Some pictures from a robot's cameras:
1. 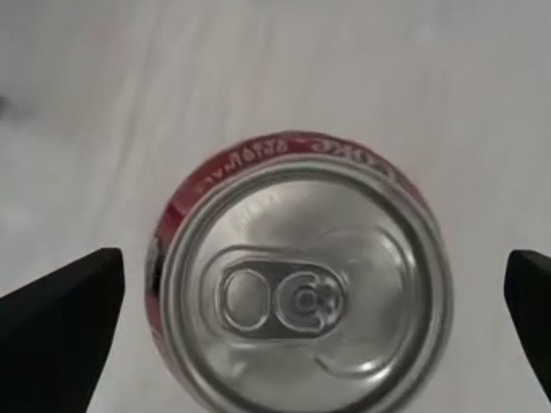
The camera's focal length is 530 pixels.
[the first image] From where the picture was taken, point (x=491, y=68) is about 22.4 centimetres away.
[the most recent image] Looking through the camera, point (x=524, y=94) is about 22.5 centimetres away.
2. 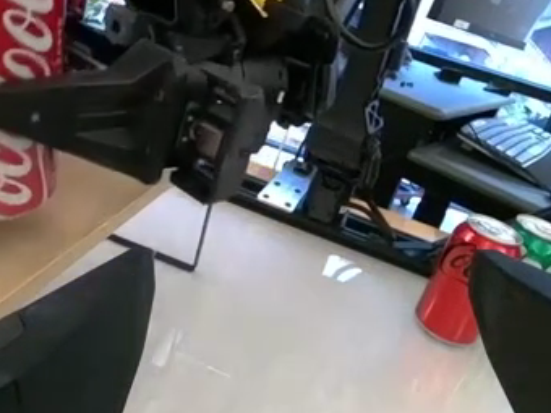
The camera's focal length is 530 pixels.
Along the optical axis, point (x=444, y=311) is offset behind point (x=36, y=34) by 34.6 centimetres.
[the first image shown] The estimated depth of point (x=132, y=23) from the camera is 21.3 centimetres.
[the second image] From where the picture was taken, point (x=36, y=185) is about 21.8 centimetres away.
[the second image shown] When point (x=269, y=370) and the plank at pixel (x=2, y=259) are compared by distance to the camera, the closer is the plank at pixel (x=2, y=259).
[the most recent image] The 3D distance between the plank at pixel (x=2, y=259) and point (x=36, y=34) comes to 10.0 centimetres.
